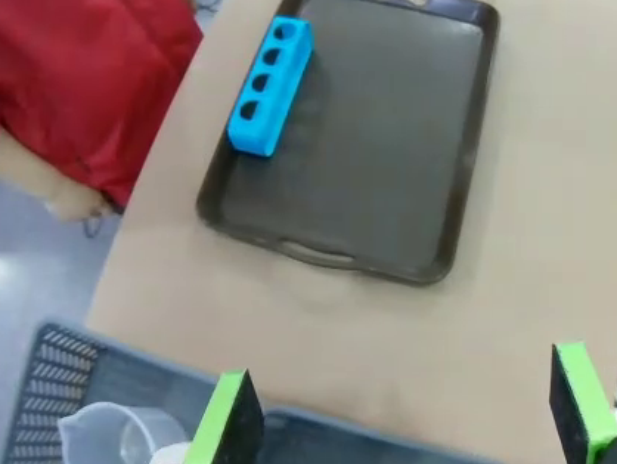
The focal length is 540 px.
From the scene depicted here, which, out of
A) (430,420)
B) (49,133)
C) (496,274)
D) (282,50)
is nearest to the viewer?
(430,420)

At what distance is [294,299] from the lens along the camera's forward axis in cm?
57.4

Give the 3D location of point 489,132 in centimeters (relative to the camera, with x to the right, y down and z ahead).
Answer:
(21.6, -12.0, 61.2)

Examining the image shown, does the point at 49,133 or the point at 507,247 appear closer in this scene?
the point at 507,247

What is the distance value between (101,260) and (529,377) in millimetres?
1421

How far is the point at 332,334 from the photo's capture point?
0.558m

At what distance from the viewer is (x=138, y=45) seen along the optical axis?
0.658 meters

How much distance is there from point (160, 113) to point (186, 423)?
43.9 cm

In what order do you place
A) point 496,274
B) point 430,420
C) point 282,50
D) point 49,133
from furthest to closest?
point 49,133
point 282,50
point 496,274
point 430,420

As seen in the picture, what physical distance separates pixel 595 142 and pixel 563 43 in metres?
0.155

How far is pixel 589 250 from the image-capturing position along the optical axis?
0.556 metres

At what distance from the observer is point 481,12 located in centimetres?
64.7

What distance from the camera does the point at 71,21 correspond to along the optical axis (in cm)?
55.1

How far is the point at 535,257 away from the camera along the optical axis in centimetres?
56.1

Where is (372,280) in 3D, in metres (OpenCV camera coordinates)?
(0.069, 0.052, 0.572)

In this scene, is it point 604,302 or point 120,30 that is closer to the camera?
point 604,302

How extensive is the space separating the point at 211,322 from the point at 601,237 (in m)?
0.455

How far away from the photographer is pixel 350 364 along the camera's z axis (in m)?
0.546

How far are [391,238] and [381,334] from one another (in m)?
0.105

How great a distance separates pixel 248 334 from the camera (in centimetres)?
56.6

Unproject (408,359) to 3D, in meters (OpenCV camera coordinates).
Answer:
(0.102, 0.133, 0.541)

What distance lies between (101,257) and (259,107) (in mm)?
1221

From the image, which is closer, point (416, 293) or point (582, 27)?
point (416, 293)
